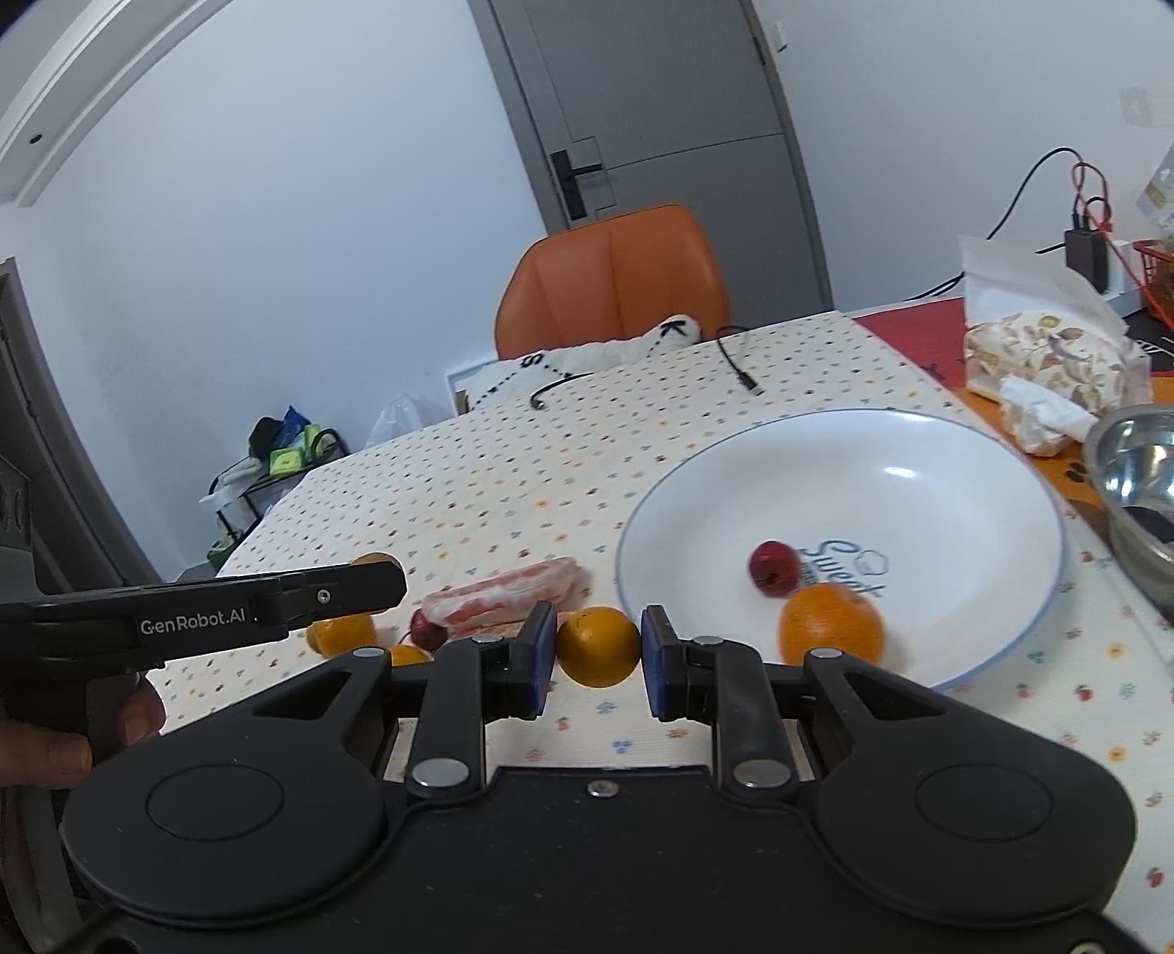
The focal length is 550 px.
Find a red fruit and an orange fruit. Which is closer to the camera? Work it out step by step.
Red fruit: pixel (776, 568), depth ~ 23.8 cm
Orange fruit: pixel (825, 614), depth ~ 18.1 cm
Comparison: 18.1 < 23.8
Closer to the camera: orange fruit
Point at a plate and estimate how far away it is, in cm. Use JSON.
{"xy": [915, 511], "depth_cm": 25.4}
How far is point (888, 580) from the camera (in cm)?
22.8
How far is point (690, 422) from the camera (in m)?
0.445
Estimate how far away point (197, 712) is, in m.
0.291
